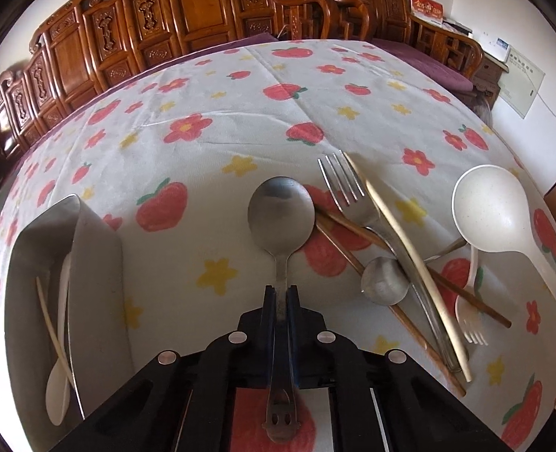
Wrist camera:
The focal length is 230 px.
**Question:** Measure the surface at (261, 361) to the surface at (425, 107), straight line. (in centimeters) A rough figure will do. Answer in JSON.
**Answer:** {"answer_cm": 35}

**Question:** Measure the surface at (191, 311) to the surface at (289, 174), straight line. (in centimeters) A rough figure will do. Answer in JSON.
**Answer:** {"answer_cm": 12}

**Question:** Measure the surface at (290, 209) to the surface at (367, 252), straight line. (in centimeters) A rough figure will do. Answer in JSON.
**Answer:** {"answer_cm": 6}

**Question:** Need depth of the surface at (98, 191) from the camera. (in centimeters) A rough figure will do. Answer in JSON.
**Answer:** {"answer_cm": 19}

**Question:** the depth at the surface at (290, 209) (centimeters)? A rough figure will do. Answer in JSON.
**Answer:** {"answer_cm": 15}

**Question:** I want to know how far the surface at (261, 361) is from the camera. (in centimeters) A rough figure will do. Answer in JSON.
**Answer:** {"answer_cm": 7}

